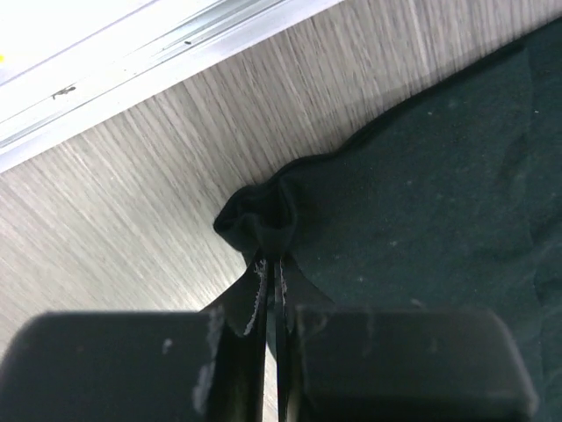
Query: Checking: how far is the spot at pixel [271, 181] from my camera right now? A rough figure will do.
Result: 14 centimetres.
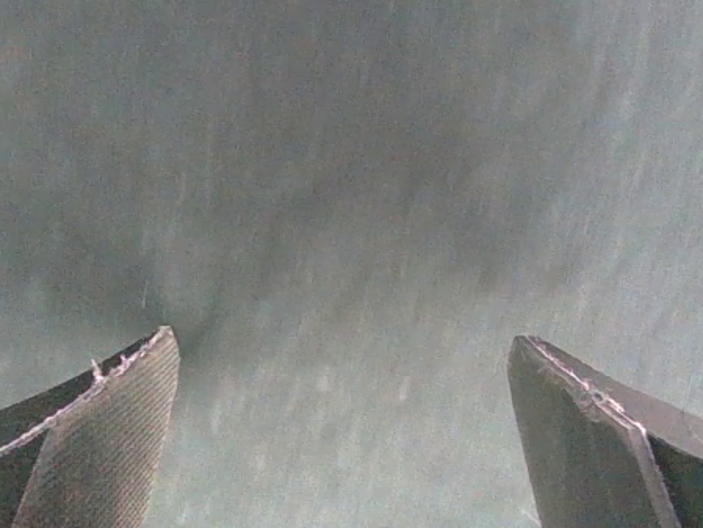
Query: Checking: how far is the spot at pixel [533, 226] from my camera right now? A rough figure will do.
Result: 16 centimetres.
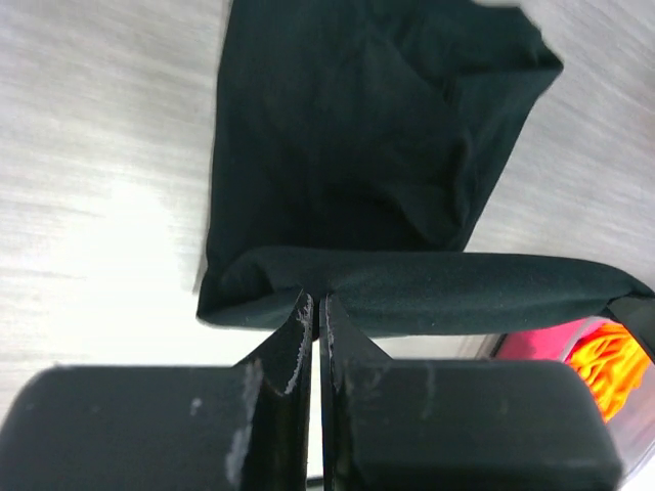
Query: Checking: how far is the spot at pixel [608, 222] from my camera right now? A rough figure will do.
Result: 49 centimetres.
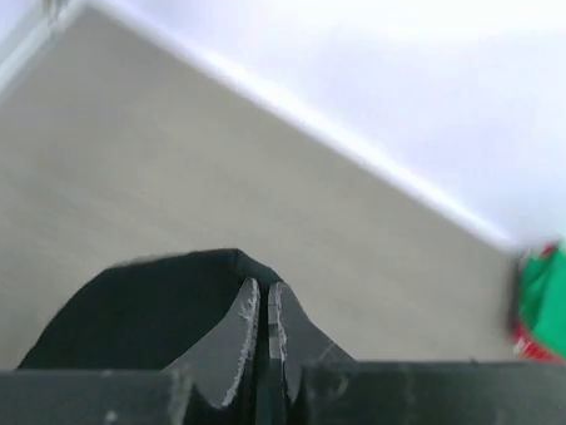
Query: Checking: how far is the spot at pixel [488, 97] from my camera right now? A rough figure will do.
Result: 71 centimetres.
